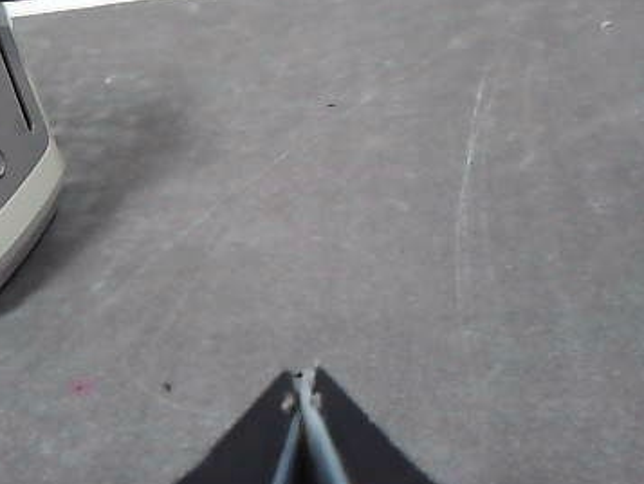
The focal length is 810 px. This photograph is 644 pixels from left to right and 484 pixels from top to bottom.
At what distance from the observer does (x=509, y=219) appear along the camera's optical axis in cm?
37.9

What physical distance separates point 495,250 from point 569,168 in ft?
0.25

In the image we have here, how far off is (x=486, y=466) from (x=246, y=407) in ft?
0.29

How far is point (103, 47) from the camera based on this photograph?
669mm

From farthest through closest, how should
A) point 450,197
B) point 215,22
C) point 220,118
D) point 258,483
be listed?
point 215,22 > point 220,118 > point 450,197 > point 258,483

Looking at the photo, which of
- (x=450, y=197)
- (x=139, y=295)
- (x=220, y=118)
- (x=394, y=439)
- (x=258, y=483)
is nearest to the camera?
(x=258, y=483)

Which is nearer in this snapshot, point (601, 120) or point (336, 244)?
point (336, 244)

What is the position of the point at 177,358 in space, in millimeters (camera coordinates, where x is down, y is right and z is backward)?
(48, -59, -331)

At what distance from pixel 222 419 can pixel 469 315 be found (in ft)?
0.35

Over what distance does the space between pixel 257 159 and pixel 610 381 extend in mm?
245

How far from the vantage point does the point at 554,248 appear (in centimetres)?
35.7

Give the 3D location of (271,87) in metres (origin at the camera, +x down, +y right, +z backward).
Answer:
(-0.105, -0.034, -0.550)

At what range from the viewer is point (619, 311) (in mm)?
318

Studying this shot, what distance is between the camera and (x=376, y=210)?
1.324ft

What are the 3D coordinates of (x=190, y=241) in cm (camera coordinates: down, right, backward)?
(0.0, -6.6, -40.3)

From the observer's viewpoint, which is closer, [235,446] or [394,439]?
[235,446]

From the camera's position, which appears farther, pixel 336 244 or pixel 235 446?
pixel 336 244

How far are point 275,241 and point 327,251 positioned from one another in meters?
0.03

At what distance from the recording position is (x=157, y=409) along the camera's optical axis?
12.13 inches

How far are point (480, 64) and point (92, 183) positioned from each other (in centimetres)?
25.8

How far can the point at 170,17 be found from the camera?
0.71 metres

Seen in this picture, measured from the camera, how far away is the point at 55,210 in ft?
1.48

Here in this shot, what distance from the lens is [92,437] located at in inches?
11.84
